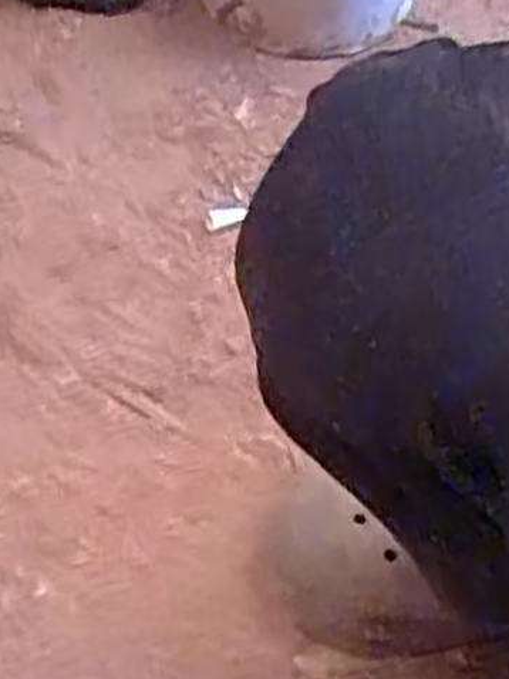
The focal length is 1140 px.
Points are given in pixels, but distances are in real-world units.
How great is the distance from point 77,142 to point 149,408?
0.753ft

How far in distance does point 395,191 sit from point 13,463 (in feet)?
1.409

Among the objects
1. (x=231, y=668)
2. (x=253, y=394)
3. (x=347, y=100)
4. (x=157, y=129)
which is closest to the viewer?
(x=347, y=100)

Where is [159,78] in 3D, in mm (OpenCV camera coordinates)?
(-72, -200, 858)

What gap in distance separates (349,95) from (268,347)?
0.264 feet

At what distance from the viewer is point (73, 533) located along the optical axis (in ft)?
2.181

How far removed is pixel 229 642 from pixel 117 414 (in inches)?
6.18

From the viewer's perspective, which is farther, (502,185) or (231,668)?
(231,668)

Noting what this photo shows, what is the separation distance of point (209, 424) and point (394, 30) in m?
0.381

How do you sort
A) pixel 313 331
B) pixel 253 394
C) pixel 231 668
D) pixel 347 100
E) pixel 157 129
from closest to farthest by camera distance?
pixel 347 100 → pixel 313 331 → pixel 231 668 → pixel 253 394 → pixel 157 129

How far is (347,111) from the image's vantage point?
0.296 m

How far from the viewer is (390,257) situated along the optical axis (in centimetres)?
31.9

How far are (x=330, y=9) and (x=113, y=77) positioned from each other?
6.81 inches

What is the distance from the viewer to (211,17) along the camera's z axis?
2.935ft

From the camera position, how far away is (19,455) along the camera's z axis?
0.684 meters

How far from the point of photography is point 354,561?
25.66 inches

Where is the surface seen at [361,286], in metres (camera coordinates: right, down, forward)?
(0.030, -0.015, 0.324)

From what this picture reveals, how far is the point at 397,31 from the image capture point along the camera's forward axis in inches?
35.62

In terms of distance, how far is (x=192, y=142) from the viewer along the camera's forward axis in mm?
832

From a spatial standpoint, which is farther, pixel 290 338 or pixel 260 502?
pixel 260 502

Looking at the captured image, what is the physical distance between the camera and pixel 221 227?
2.580 feet

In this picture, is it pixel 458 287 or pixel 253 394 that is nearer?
pixel 458 287

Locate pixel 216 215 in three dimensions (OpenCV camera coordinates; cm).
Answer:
(-2.6, -8.7, 78.7)
